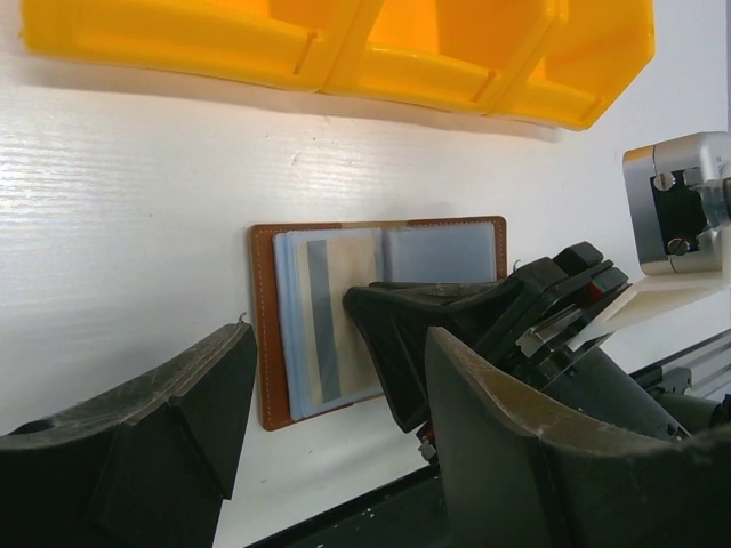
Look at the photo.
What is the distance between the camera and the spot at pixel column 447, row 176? 331 millimetres
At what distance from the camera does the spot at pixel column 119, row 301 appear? 209 millimetres
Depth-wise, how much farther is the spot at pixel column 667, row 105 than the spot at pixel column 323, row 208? 268 millimetres
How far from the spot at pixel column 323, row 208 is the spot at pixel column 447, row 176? 101 millimetres
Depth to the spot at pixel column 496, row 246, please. 352 millimetres
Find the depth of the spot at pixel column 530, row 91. 315 millimetres
